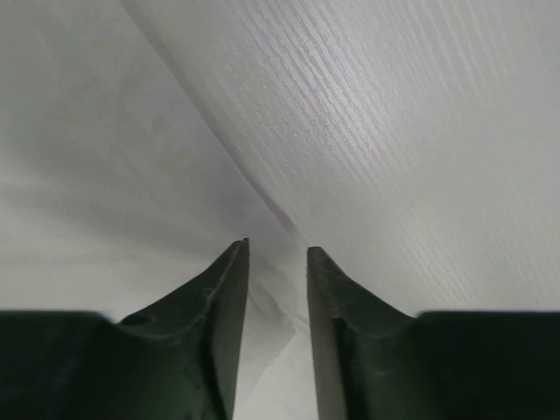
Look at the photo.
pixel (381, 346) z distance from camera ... 4.4 cm.
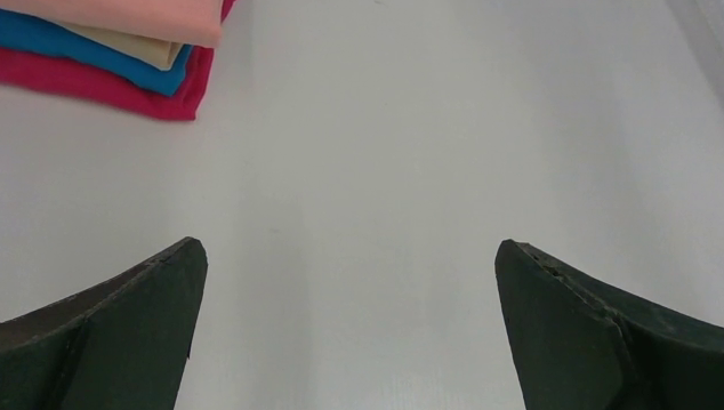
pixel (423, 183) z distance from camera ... 39.9 cm.
